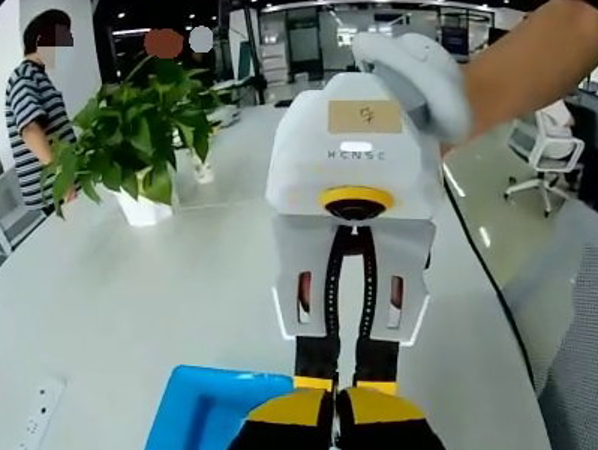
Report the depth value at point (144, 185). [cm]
53.3cm
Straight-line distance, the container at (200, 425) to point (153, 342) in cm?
14.5cm
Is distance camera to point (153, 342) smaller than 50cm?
yep
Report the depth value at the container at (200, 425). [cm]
25.9cm
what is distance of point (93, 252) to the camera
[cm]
58.4cm
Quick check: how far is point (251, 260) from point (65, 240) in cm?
56.9cm
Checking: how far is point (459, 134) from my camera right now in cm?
11.1cm
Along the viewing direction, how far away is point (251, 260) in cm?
48.4cm
